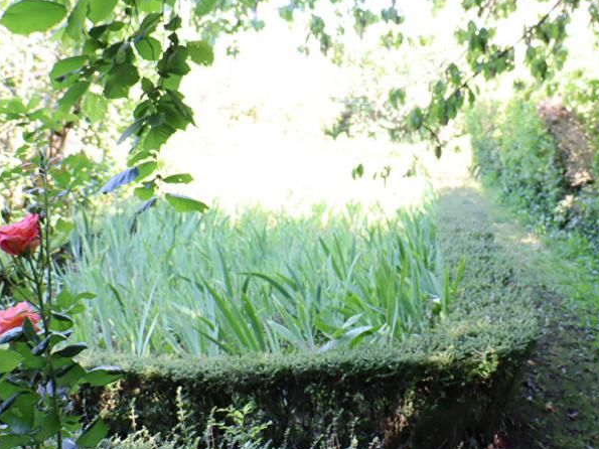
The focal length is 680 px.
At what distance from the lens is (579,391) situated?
4.75 m

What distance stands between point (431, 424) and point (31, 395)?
8.27 ft

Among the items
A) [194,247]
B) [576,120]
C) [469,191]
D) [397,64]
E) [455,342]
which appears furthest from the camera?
[469,191]

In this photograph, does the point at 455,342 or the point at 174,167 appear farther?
the point at 174,167

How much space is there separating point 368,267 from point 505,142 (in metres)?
9.75

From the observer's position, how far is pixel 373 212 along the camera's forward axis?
25.1 ft

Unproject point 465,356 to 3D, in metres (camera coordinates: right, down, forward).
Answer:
(0.84, 0.67, 3.35)

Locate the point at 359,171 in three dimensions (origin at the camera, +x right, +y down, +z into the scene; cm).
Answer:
(29, -25, 322)

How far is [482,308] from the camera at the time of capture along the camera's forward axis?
4.17 meters

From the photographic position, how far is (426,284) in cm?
470

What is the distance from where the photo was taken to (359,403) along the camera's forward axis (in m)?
3.35

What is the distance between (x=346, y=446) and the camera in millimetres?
3409

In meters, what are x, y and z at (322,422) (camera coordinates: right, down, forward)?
(0.12, 0.99, 3.35)

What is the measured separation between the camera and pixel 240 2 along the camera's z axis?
13.8 feet

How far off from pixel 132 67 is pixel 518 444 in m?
3.41

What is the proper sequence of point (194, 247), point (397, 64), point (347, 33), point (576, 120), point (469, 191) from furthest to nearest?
point (469, 191) > point (397, 64) > point (576, 120) > point (194, 247) > point (347, 33)

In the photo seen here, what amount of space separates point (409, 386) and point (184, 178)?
220cm

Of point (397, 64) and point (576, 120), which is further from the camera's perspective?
point (397, 64)

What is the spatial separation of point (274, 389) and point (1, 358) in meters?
2.21

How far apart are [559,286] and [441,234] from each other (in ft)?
5.28

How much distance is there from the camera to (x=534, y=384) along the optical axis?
15.6 feet

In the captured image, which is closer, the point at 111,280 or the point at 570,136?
the point at 111,280

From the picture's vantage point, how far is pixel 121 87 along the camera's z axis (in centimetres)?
140
